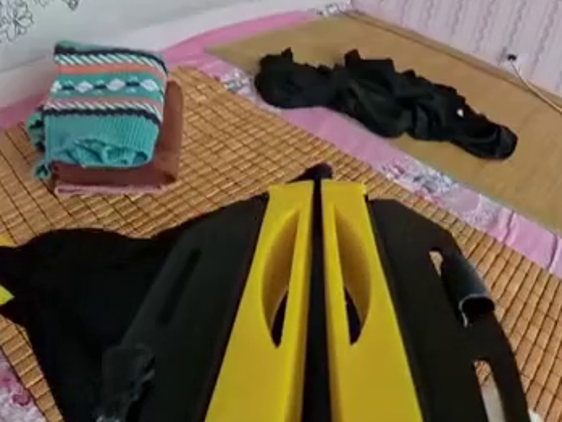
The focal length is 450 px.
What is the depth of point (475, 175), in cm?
108.9
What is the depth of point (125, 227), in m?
0.793
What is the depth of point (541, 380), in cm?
66.0
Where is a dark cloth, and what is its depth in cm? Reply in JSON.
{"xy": [388, 101], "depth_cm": 121.3}
